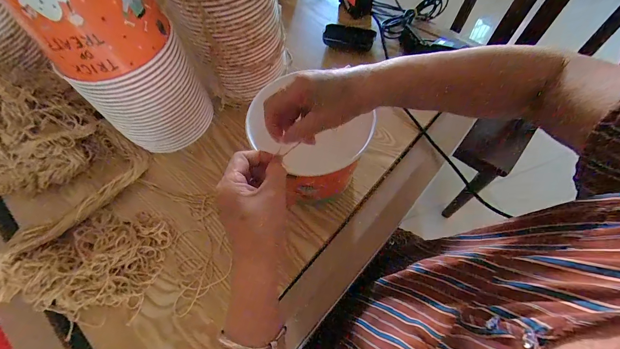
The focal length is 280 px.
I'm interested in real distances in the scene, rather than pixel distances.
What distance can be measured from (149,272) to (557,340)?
1.465ft

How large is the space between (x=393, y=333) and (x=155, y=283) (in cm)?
32.3

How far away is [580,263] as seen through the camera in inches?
7.87

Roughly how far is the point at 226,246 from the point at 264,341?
0.137 meters

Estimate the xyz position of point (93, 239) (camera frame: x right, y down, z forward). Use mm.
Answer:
(-326, 98, 418)

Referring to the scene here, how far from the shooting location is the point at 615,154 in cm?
23.3

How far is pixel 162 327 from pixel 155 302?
1.36 inches

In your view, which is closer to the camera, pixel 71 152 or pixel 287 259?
pixel 287 259

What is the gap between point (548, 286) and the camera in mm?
204

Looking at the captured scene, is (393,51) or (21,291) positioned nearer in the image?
(21,291)

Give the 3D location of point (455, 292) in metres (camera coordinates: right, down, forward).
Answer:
(0.152, 0.123, 0.289)

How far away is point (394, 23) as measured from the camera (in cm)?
60.9

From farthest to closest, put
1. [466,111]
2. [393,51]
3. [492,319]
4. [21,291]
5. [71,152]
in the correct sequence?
1. [393,51]
2. [71,152]
3. [21,291]
4. [466,111]
5. [492,319]

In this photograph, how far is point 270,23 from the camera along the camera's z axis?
44.7 cm

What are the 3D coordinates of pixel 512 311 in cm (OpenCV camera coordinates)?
(15.8, 10.7, 21.6)

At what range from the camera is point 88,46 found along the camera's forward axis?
32.1 cm

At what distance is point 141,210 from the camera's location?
44.3 cm

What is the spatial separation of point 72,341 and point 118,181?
0.739 feet

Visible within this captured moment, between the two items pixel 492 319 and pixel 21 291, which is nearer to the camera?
pixel 492 319

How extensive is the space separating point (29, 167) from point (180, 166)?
229 mm

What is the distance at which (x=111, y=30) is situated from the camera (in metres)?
0.321

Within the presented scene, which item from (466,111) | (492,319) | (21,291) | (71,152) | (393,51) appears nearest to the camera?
(492,319)

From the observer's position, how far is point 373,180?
458mm
